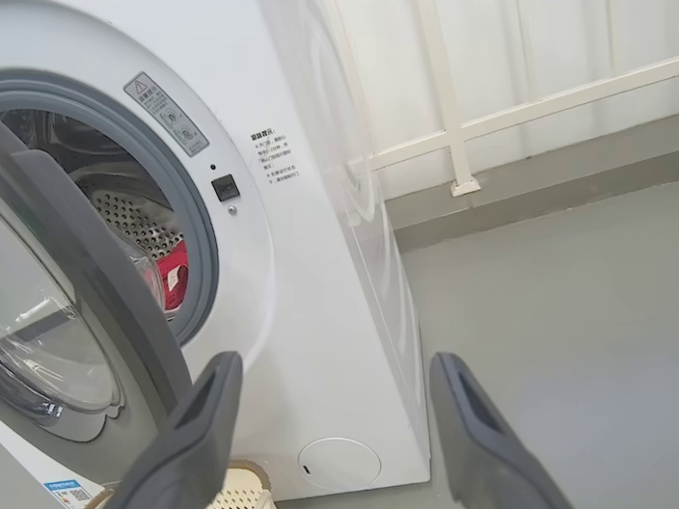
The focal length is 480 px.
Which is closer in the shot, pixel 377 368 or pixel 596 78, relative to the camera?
pixel 377 368

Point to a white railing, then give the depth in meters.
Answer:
(571, 88), 1.109 meters

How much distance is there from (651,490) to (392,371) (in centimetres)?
30.4

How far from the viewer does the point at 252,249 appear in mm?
455

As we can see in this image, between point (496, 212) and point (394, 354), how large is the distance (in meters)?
0.682

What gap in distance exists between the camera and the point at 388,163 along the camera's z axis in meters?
1.142

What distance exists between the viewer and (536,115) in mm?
1109

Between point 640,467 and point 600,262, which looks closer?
point 640,467

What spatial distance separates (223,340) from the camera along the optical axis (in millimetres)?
510

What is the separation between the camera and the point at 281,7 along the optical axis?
40.0 cm

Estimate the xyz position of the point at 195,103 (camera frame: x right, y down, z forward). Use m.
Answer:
(-0.121, -0.126, 0.398)

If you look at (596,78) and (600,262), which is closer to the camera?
(600,262)

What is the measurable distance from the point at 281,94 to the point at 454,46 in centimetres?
82.7

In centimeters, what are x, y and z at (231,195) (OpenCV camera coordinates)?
(-9.8, -5.4, 43.2)

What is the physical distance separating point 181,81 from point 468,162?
95.0cm

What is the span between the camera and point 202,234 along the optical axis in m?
0.453

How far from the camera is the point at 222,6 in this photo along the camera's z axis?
1.153 feet

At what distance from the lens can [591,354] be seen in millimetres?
695
